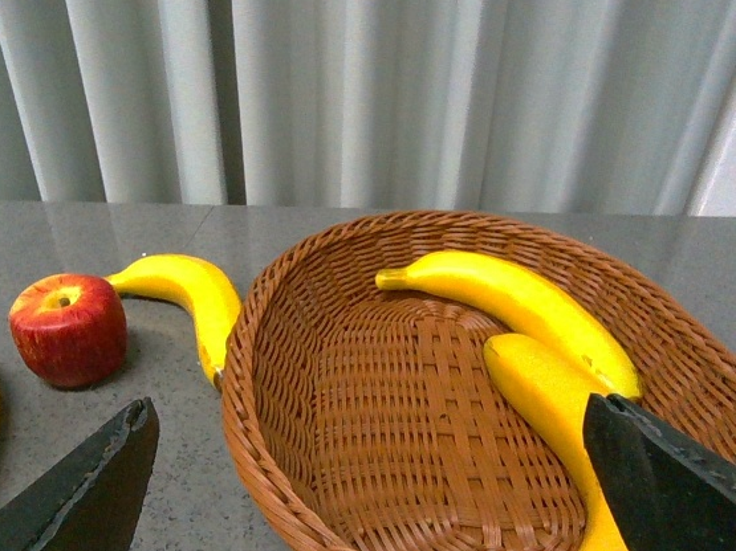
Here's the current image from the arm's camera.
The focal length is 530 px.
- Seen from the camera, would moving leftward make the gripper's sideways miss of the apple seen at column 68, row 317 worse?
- No.
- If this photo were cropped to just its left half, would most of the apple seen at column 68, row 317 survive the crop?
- Yes.
